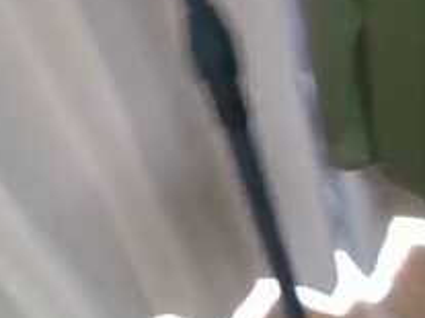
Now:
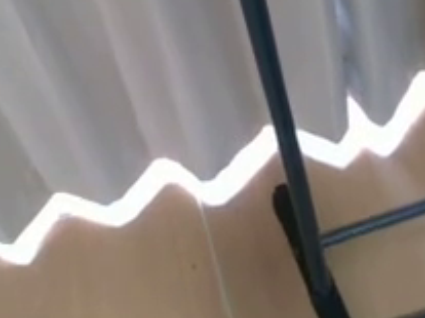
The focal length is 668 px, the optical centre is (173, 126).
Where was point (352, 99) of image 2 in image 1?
[340, 251]
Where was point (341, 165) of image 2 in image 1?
[338, 314]
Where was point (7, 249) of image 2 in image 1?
out of view
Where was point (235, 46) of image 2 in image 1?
[238, 231]
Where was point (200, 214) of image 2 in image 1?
out of view
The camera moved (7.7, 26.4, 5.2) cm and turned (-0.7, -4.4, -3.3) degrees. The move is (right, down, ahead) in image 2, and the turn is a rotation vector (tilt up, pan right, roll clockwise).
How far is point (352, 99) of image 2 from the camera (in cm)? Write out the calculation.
Match in image 1: (340, 251)
Lens distortion: small
Corrected for the turn = (340, 251) rotated by (0.7, 4.4, 3.3) degrees = (388, 256)
Disparity in y = 256 - 99 = 157 px
Pixels from centre = 256 - 126 = 130 px
Depth = (focal length * move down - pixels from centre * move ahead) / disparity = (668 * 26.4 - 130 * 5.2) / 157 = (17635.2 - 676) / 157 = 16959.2 / 157 = 108.0 cm
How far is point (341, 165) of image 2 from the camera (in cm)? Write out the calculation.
Match in image 1: (338, 314)
Lens distortion: small
Corrected for the turn = (338, 314) rotated by (0.7, 4.4, 3.3) degrees = (382, 320)
Disparity in y = 320 - 165 = 155 px
Pixels from centre = 320 - 126 = 194 px
Depth = (focal length * move down - pixels from centre * move ahead) / disparity = (668 * 26.4 - 194 * 5.2) / 155 = (17635.2 - 1008.8) / 155 = 16626.4 / 155 = 107.3 cm
